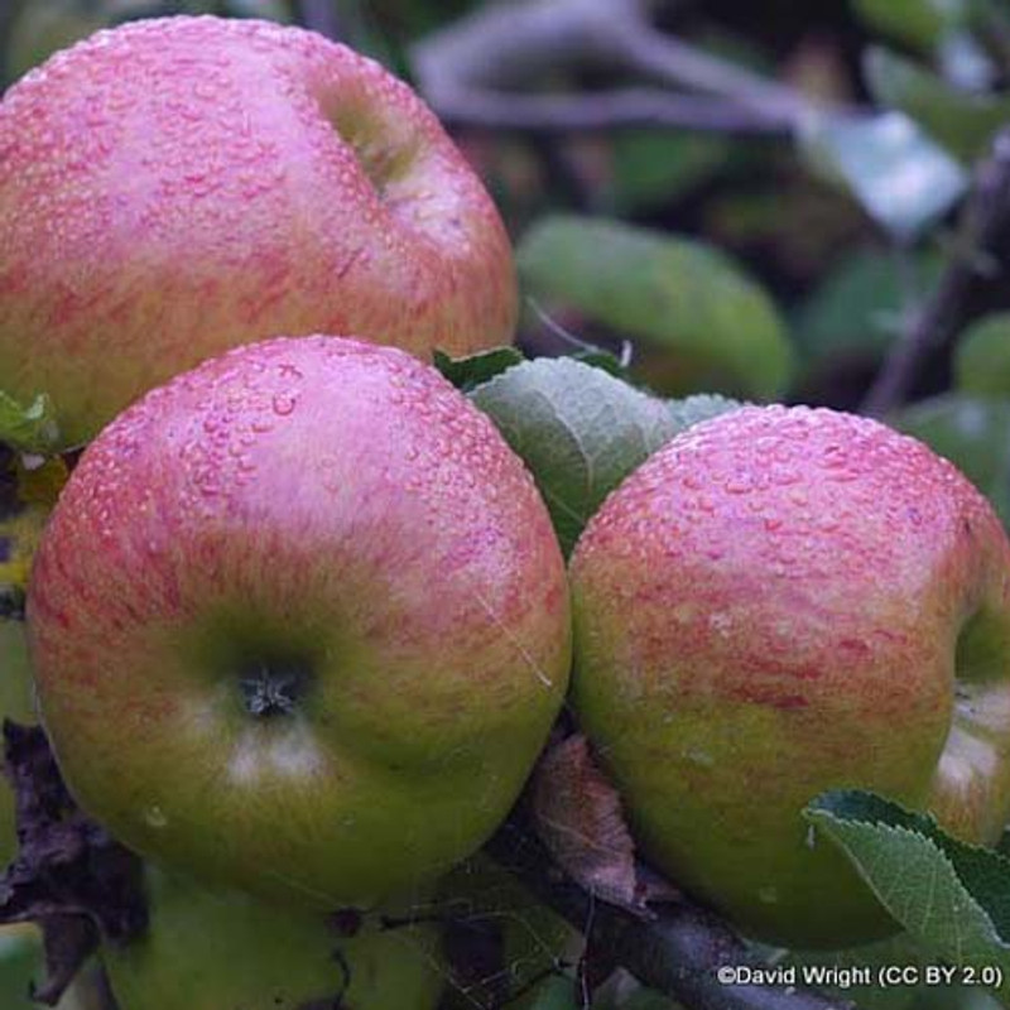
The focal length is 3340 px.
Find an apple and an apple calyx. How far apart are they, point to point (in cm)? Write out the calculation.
Apple: at (299, 625), depth ≈ 45.9 cm
Apple calyx: at (273, 688), depth ≈ 46.7 cm
Gap in the image plane ≈ 1.0 cm
Depth gap = 46.7 − 45.9 = 0.8 cm
Straight-line distance = √(gap in the image plane² + depth gap²) = √(1.0² + 0.8²) = 1.3 cm
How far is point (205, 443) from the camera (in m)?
0.46
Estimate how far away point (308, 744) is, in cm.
46.5
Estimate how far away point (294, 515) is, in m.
0.46
